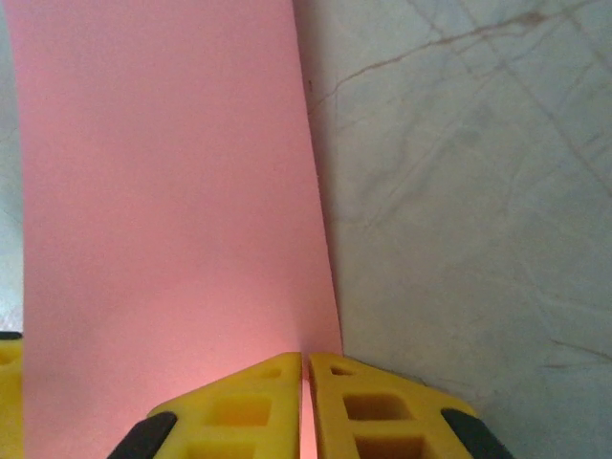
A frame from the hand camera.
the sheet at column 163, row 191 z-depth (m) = 0.089
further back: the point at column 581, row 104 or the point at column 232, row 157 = point at column 232, row 157
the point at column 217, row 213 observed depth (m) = 0.082
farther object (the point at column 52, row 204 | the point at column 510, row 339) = point at column 52, row 204
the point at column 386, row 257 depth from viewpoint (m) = 0.067
